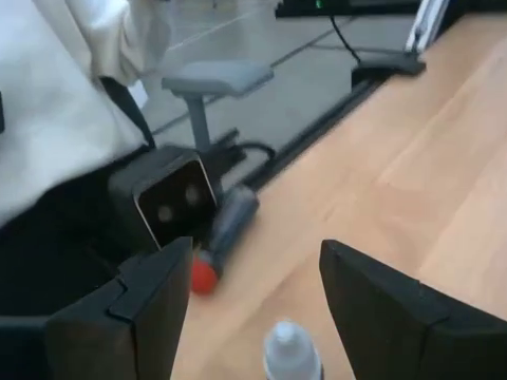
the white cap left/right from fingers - Right 0.7 cm.
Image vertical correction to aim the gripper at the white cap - Down.
